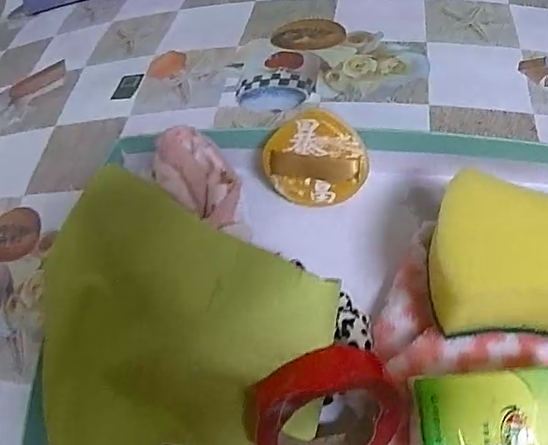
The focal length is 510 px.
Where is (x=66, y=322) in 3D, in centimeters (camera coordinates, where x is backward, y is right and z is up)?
(-20.0, -8.9, -3.8)

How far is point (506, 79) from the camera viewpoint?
0.980ft

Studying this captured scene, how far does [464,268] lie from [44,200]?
0.265m

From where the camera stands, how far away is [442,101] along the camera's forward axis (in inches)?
11.64

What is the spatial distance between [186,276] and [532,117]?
22.7cm

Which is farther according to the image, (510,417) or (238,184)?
(238,184)

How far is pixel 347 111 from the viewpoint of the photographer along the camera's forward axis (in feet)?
0.993

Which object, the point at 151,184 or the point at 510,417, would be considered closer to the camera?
the point at 510,417

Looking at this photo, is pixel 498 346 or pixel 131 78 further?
pixel 131 78

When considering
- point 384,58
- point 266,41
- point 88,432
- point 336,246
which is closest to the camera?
point 88,432

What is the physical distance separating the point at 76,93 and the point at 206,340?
0.273 metres

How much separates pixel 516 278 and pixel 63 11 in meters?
0.488

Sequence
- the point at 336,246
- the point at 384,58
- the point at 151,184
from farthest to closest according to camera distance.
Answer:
the point at 384,58 > the point at 336,246 > the point at 151,184

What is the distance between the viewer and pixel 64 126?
0.351 metres

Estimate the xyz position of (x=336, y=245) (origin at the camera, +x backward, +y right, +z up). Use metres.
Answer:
(-0.249, 0.031, -0.011)

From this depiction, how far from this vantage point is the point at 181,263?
0.615 feet

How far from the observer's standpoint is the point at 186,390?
18.6 centimetres

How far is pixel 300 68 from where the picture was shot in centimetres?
33.1

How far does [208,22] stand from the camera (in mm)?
384

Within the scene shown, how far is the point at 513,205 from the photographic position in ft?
0.641

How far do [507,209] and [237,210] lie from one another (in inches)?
4.39

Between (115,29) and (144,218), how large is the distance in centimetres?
28.2

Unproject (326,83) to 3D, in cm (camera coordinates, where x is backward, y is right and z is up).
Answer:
(-31.9, 3.0, 8.9)
